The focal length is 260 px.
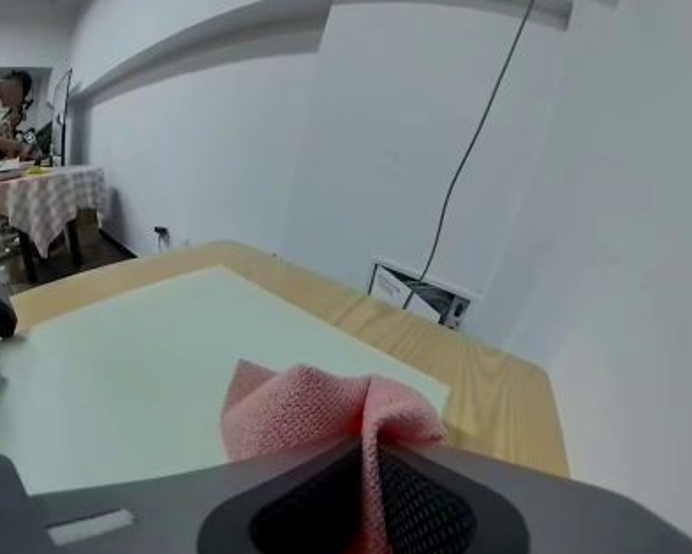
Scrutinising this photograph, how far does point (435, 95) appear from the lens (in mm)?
586

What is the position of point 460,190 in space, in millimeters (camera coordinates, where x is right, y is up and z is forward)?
(278, 218, 611)

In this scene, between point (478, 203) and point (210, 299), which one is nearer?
point (210, 299)

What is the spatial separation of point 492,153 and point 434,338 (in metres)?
0.492

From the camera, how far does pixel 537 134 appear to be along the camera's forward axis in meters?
0.476

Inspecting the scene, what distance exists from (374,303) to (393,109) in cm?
55.6

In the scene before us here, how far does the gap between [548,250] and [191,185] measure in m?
1.561

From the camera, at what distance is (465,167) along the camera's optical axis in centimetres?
59.1

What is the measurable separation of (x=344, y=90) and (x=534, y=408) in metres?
0.856

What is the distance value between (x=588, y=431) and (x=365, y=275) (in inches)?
27.05

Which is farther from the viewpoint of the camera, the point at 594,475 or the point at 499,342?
the point at 499,342

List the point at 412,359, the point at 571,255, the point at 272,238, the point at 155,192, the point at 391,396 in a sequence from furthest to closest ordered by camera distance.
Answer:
the point at 155,192
the point at 272,238
the point at 571,255
the point at 412,359
the point at 391,396

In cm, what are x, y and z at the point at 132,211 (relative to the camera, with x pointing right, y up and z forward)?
(-160.2, 51.4, 173.3)

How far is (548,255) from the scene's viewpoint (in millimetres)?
493

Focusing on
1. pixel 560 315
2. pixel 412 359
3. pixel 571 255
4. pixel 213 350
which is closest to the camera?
pixel 213 350

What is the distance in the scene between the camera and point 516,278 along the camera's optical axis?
0.549 m

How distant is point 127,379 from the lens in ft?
0.395

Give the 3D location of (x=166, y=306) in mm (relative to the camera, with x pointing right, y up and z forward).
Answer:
(-137, -20, 184)

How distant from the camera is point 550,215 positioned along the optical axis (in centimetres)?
48.0

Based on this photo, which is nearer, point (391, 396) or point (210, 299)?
point (391, 396)

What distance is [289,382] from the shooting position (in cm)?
11.3

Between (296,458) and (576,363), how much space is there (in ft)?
1.026

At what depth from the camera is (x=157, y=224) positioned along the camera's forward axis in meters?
1.568
